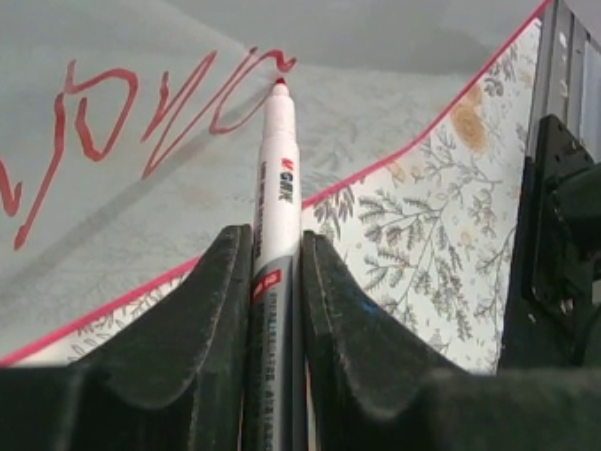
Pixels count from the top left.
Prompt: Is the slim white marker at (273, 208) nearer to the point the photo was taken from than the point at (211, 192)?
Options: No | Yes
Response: Yes

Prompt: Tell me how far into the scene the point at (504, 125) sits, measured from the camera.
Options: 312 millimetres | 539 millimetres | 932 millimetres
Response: 539 millimetres

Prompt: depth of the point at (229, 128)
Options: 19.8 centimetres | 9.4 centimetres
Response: 19.8 centimetres

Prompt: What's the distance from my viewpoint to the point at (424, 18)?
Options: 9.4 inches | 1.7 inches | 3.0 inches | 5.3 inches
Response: 9.4 inches

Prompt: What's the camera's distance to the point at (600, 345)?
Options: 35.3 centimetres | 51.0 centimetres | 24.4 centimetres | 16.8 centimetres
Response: 51.0 centimetres

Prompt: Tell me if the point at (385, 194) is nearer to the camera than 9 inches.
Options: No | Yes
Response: No

